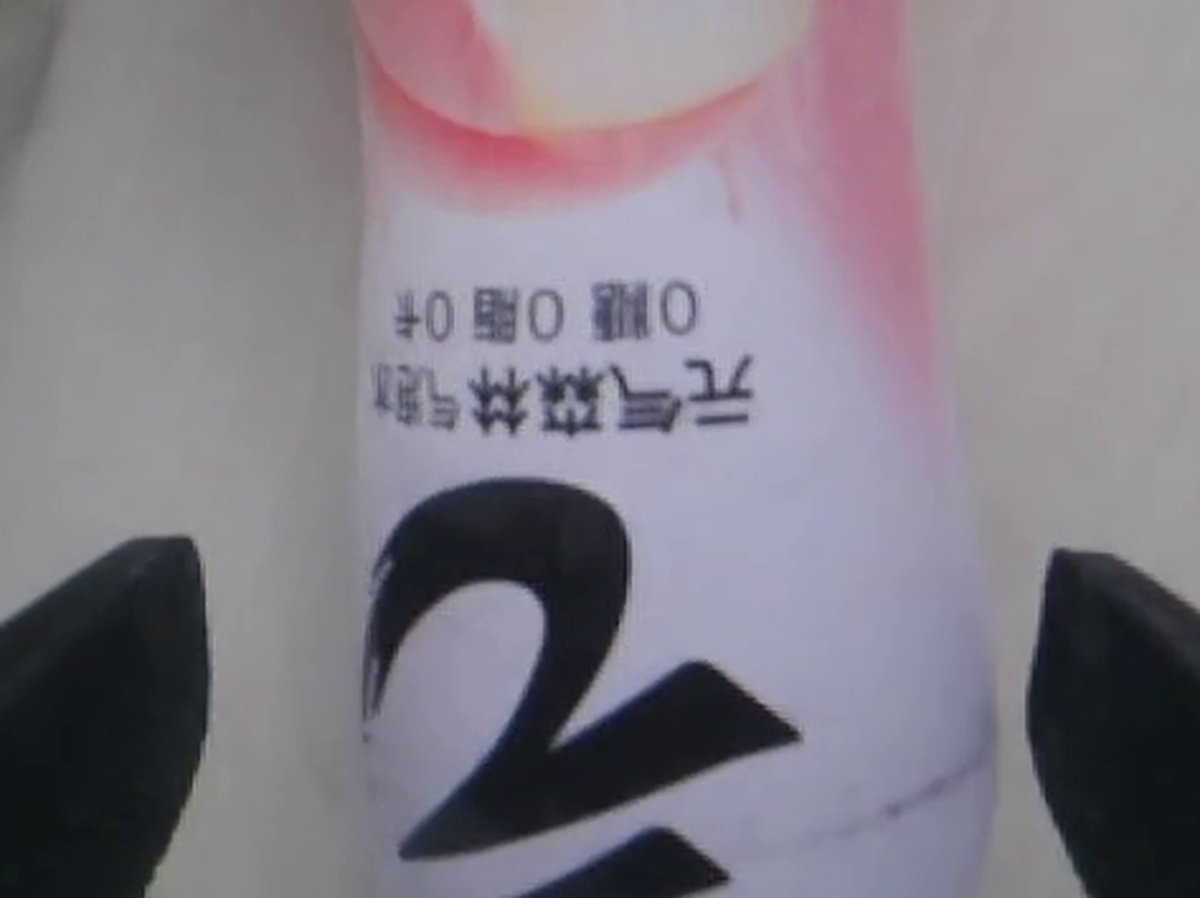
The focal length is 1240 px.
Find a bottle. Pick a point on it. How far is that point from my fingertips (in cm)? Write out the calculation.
Where the fingertips would meet: at (639, 634), depth ≈ 12.0 cm
Bottle: at (681, 676), depth ≈ 10.1 cm
Forward = object depth − fingertip depth = 10.1 − 12.0 = -1.9 cm
Right of the fingertips ≈ 0.3 cm
Down from the fingertips ≈ -0.2 cm
Straight-line distance = √(forward² + right² + down²) = √((-1.9)² + 0.3² + (-0.2)²) = 1.9 cm
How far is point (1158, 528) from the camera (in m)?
0.160
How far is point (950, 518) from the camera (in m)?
0.115
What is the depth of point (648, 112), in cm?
10.3
